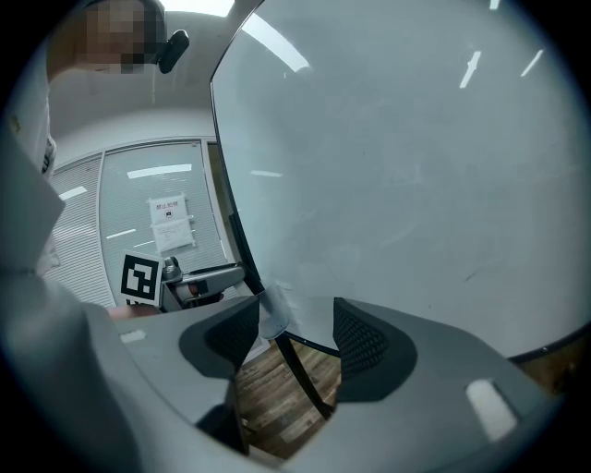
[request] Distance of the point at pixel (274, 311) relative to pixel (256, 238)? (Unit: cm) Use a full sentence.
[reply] The segment joining pixel (256, 238) and the point at pixel (274, 311) has a length of 14.8 cm.
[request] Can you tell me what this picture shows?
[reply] A wide-angle view from a gripper shows its two dark-padded jaws in front of a large whiteboard, with a person and another device bearing a black-and-white marker on the left.
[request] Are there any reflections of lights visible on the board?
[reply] Yes, bright streaks from the lights are reflected on its glossy surface.
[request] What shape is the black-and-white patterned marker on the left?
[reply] Roughly square
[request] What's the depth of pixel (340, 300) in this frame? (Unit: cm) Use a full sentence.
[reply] The distance between the lens and pixel (340, 300) is 8.3 cm.
